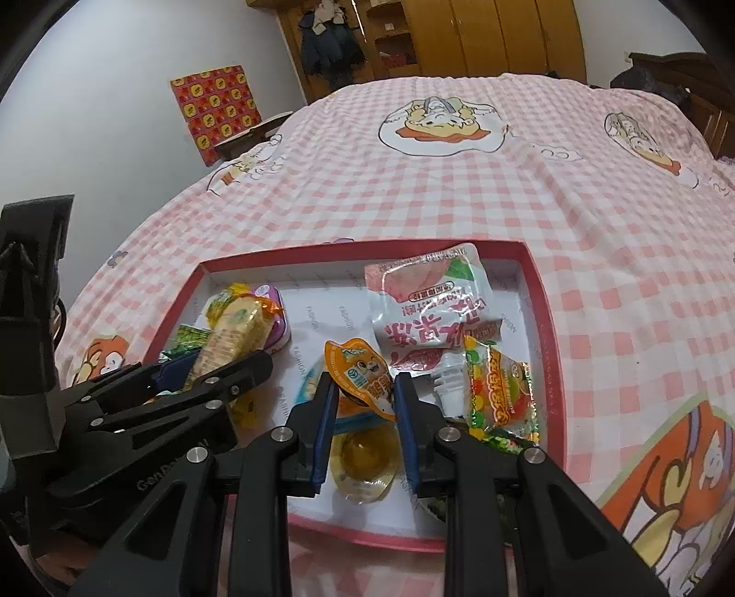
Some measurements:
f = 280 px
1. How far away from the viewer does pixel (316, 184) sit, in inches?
15.3
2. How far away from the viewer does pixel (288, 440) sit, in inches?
2.9
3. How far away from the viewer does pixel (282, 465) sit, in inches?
2.7
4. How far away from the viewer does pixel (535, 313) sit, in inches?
5.7
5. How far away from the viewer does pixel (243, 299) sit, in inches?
6.7
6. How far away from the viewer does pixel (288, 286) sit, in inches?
9.0
